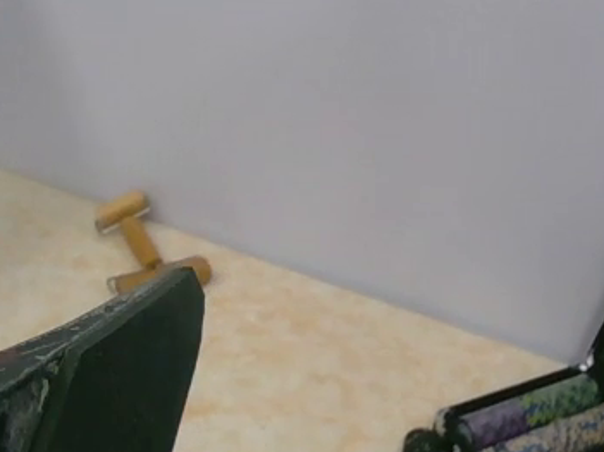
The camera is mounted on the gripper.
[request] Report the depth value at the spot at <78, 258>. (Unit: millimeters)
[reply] Its depth is about 965 mm.
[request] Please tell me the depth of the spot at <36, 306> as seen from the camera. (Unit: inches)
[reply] 35.0 in.
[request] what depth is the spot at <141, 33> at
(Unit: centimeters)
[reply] It's roughly 90.6 cm from the lens.
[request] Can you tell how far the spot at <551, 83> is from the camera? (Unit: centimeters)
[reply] That's 73.2 cm.
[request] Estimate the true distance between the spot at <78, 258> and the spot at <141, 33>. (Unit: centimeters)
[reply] 28.2 cm
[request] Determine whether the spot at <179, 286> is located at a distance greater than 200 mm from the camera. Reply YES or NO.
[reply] NO
